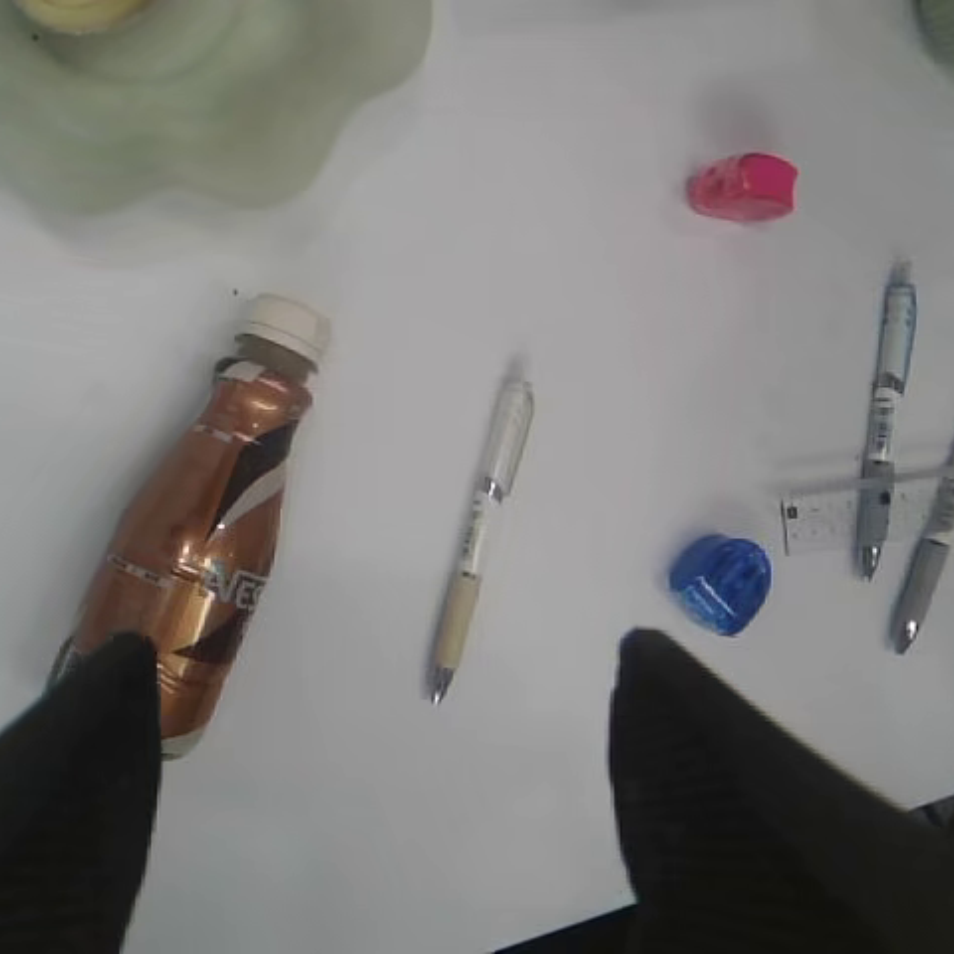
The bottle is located 22 cm from the end effector's fingertips.
